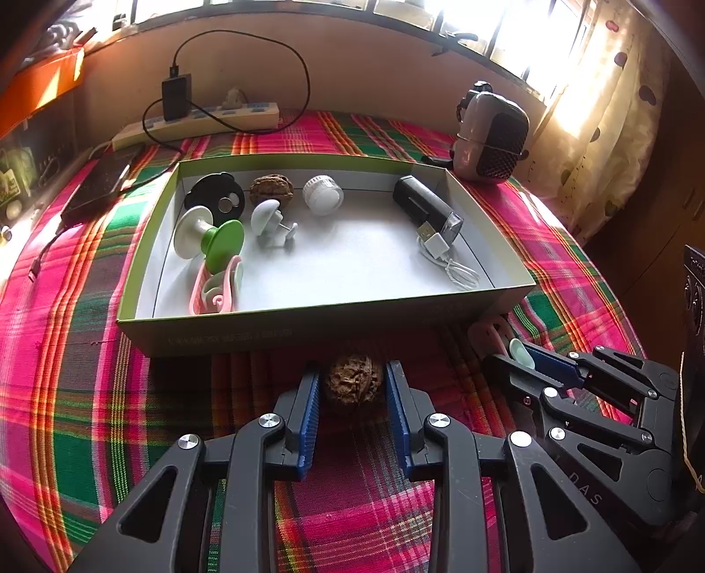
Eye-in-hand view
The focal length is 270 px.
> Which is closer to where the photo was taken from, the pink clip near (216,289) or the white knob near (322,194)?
the pink clip
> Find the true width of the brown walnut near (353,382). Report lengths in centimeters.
2.4cm
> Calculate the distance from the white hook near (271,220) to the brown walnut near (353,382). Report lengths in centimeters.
11.6cm
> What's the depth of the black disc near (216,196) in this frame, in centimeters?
15.7cm
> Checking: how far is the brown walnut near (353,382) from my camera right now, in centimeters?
10.6cm
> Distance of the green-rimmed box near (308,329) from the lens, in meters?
0.122m
